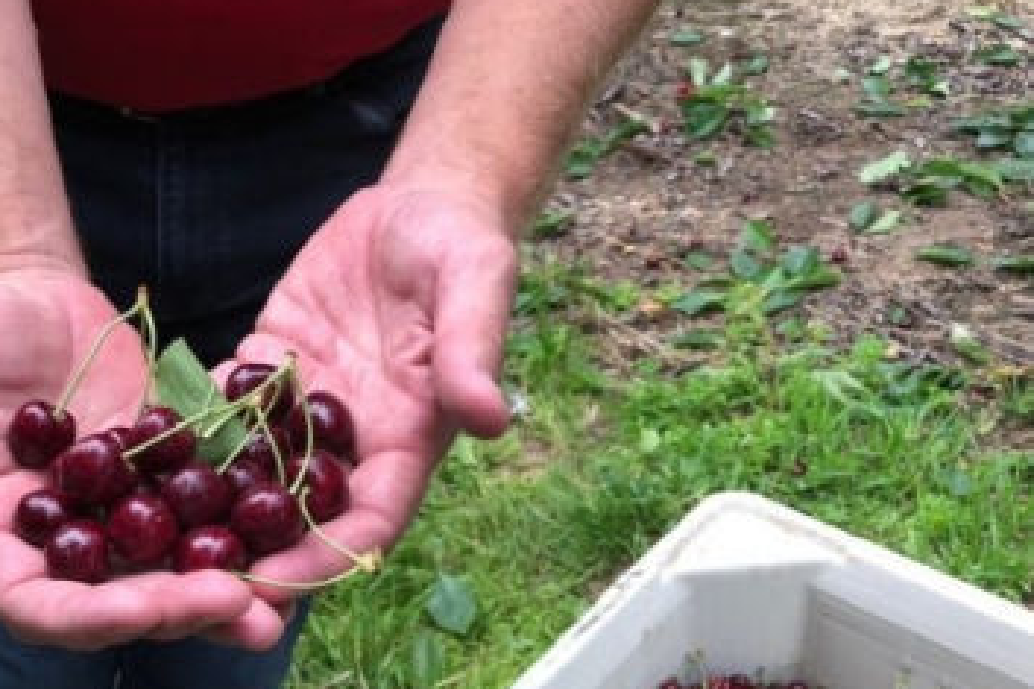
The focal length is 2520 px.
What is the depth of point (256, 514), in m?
0.875
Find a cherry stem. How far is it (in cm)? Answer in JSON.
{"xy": [103, 338], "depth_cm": 92.0}
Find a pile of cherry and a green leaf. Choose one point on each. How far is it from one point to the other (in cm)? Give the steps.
Pile of cherry: at (186, 485), depth: about 90.5 cm
Green leaf: at (197, 400), depth: about 93.7 cm
Difference across the image: about 3.1 cm
Depth difference = 93.7 - 90.5 = 3.2 cm
Distance = sqrt(difference across the image^2 + depth difference^2) = sqrt(3.1^2 + 3.2^2) = 4.5 cm
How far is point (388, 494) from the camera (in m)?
0.893
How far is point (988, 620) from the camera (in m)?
1.071
